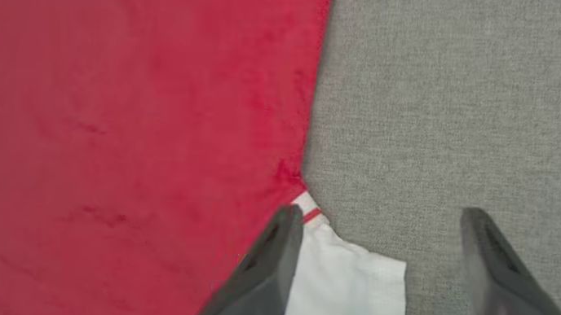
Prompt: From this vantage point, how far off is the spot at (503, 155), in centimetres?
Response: 17.3 cm

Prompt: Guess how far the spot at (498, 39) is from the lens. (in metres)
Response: 0.185 m

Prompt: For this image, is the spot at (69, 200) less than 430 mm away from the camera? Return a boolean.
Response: true

